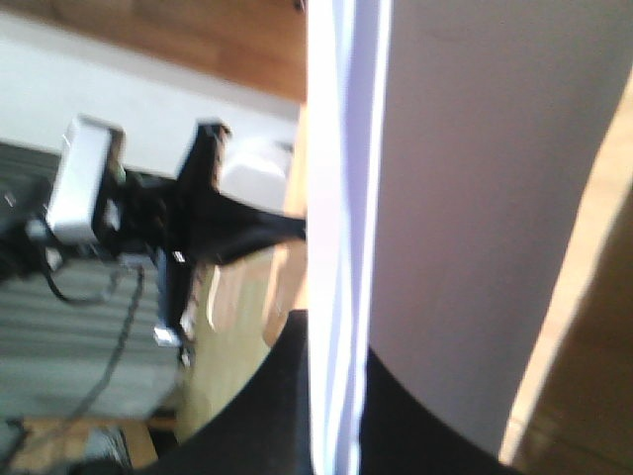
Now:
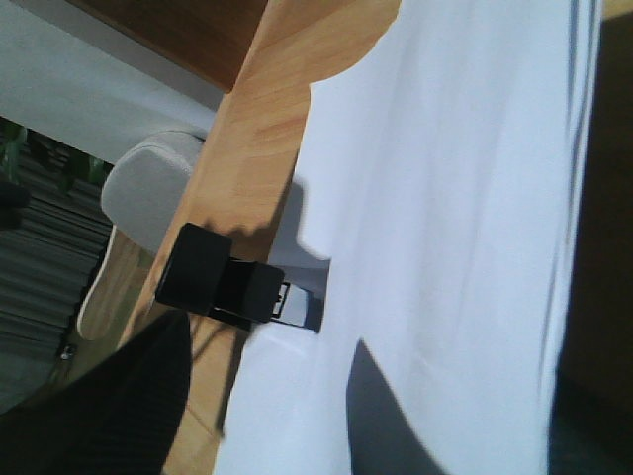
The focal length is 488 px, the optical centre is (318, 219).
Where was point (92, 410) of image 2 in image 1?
on the gripper
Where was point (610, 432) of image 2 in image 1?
on the gripper
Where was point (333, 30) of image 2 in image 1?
hidden
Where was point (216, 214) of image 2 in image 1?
hidden
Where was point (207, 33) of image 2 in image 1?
[281, 59]
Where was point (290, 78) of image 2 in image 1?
hidden
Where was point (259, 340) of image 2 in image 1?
hidden
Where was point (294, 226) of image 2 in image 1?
hidden
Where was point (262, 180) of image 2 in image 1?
hidden
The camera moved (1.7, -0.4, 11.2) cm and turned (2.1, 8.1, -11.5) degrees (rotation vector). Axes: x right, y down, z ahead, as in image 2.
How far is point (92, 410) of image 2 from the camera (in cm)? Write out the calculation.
Same point in image 1: it moves with the camera, so can't triangulate
Estimated depth ≈ 7.3 cm
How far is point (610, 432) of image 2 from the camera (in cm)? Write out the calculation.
Same point in image 1: it moves with the camera, so can't triangulate
Estimated depth ≈ 6.9 cm
